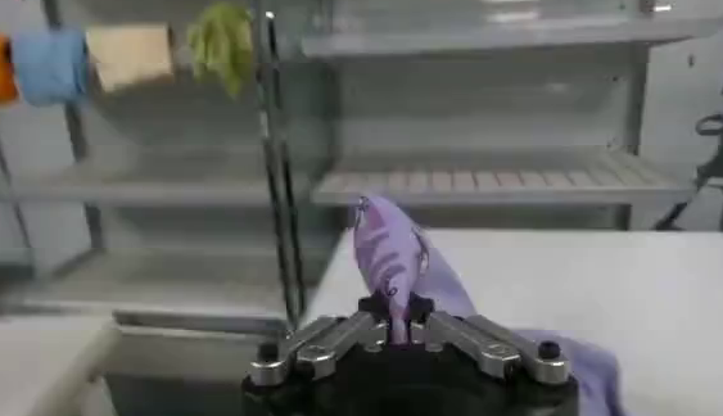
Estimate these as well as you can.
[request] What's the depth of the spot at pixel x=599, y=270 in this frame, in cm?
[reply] 53.3
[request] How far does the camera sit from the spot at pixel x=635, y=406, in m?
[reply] 0.338
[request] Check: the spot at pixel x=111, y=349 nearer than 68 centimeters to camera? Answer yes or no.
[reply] Yes
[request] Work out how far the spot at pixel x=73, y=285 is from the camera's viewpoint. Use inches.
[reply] 56.8
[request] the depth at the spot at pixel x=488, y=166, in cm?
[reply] 121.3
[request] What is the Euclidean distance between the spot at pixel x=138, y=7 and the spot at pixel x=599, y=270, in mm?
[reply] 1553
